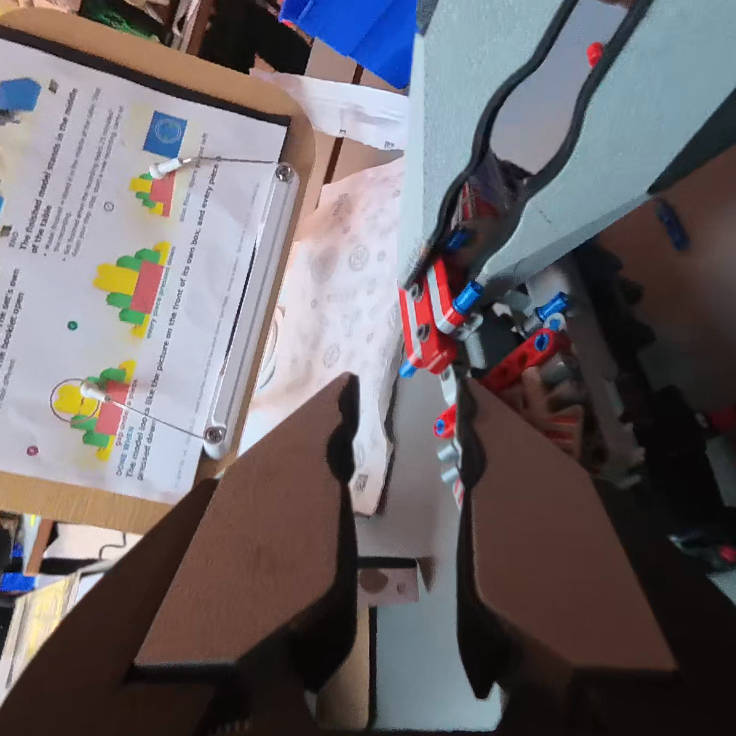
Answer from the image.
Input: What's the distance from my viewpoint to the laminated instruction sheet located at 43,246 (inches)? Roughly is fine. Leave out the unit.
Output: 14
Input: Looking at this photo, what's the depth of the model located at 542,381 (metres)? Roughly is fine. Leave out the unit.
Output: 0.13
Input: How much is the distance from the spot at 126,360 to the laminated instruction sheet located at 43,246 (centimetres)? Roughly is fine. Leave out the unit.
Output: 9
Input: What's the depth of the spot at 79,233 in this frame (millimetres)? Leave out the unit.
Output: 371
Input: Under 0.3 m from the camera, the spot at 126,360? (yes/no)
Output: No
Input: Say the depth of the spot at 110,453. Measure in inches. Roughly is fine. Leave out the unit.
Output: 13
